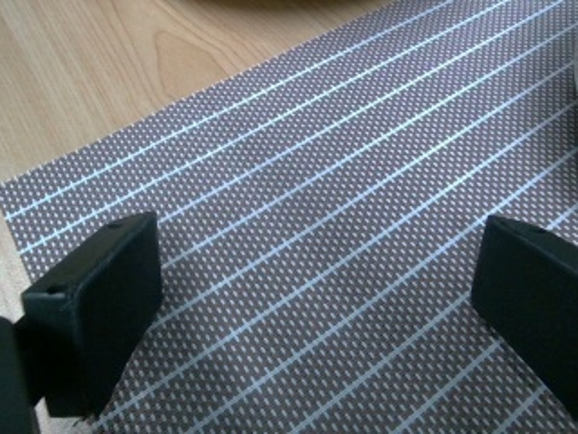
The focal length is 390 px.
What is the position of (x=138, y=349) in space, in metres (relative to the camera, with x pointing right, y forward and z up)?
(-0.036, 0.093, -0.032)

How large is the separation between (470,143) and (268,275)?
0.078 meters

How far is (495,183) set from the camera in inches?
4.70

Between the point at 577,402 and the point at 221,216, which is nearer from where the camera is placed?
the point at 577,402

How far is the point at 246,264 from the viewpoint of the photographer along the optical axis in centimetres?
10.4

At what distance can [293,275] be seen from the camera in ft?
0.339

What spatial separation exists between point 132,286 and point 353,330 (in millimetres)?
53

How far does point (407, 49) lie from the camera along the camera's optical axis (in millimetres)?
147

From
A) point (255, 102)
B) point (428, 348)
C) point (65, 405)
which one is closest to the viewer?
point (65, 405)

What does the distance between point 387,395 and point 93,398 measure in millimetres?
62

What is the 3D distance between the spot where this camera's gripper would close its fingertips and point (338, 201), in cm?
1.4

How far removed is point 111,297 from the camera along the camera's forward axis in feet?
0.220

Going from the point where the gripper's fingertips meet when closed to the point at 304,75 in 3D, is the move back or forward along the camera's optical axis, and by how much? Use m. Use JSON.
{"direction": "forward", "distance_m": 0.026}

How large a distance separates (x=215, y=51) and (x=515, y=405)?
141mm

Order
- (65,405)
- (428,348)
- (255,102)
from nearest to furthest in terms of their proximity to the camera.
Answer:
(65,405) → (428,348) → (255,102)

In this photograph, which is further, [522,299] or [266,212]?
[266,212]

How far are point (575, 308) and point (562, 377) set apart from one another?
0.012 metres

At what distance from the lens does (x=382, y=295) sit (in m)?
0.102

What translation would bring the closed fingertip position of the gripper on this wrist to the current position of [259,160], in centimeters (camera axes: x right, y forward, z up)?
(-1.5, 0.8, 2.4)

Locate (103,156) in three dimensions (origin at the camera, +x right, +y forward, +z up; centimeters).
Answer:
(-5.7, 12.0, 1.9)

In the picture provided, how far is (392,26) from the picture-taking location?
0.503 ft

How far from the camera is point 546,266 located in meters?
0.069

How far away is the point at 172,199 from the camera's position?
113mm

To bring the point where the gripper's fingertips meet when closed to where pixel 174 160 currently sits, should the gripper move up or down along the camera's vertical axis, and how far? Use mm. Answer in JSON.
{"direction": "up", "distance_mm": 24}

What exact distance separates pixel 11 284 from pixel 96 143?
48 mm

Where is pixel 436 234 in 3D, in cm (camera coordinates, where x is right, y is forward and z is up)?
(4.1, 11.1, -0.5)
